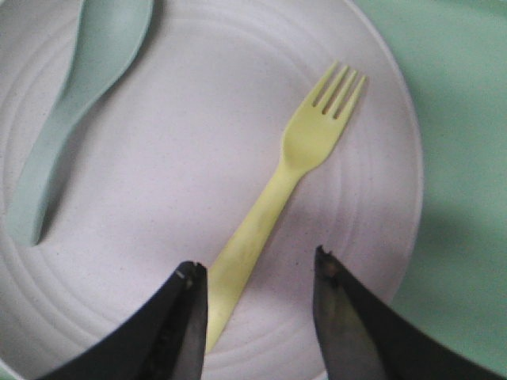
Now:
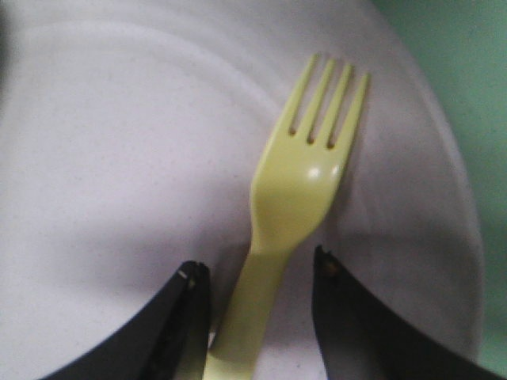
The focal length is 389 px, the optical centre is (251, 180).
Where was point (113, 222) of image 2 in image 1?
[198, 140]
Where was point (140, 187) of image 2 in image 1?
[220, 122]
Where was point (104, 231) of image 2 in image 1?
[191, 145]
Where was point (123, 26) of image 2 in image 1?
[234, 28]
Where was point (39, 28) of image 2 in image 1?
[184, 19]
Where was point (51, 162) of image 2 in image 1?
[169, 97]
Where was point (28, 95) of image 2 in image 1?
[167, 55]
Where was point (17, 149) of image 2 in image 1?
[150, 85]
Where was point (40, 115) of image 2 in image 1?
[170, 68]
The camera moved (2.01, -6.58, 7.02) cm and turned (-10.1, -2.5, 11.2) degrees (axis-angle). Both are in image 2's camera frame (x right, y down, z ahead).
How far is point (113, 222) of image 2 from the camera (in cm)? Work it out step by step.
In image 1: (198, 140)
Lens distortion: small
Corrected for the turn = (198, 140) rotated by (10.1, 2.5, -11.2) degrees = (200, 79)
Shift in y = 79 - 222 = -143 px
Pixels from centre = 79 - 180 = -101 px
Depth = (focal length * move down - pixels from centre * move ahead) / shift = (389 * (-6.58) - (-101) * 7.02) / (-143) = (-2559.62 - (-709.02)) / (-143) = -1850.6 / (-143) = 12.9 cm
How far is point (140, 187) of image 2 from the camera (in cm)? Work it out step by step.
In image 1: (220, 122)
Lens distortion: small
Corrected for the turn = (220, 122) rotated by (10.1, 2.5, -11.2) degrees = (218, 56)
Shift in y = 56 - 187 = -131 px
Pixels from centre = 56 - 180 = -124 px
Depth = (focal length * move down - pixels from centre * move ahead) / shift = (389 * (-6.58) - (-124) * 7.02) / (-131) = (-2559.62 - (-870.48)) / (-131) = -1689.14 / (-131) = 12.9 cm
